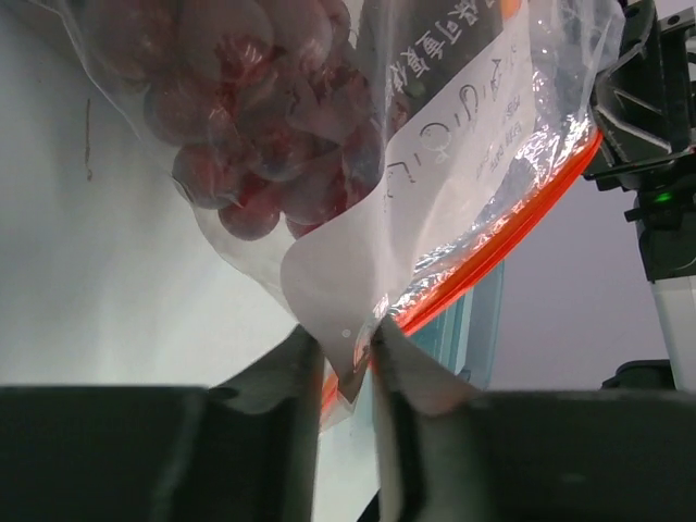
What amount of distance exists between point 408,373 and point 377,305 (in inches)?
0.94

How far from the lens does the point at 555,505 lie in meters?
0.031

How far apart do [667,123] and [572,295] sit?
76.0 centimetres

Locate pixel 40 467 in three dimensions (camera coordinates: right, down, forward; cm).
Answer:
(-2.4, 1.5, 3.2)

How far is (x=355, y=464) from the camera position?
0.377 metres

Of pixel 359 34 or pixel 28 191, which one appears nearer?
pixel 359 34

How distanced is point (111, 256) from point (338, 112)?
0.299ft

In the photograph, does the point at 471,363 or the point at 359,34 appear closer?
the point at 359,34

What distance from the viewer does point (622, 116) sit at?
243 millimetres

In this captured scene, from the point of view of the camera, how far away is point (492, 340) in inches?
39.42

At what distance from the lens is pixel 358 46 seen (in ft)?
0.308

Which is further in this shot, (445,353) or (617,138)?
(445,353)

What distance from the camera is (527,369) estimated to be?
0.974 m

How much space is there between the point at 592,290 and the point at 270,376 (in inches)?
38.43

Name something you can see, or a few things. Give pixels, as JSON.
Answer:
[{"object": "orange-red zip strip", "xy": [511, 234]}]

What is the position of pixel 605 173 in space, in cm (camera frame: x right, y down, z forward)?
(16.9, -6.1, 29.1)

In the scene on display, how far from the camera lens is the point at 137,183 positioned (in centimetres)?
14.2

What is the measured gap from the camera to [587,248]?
2.984ft
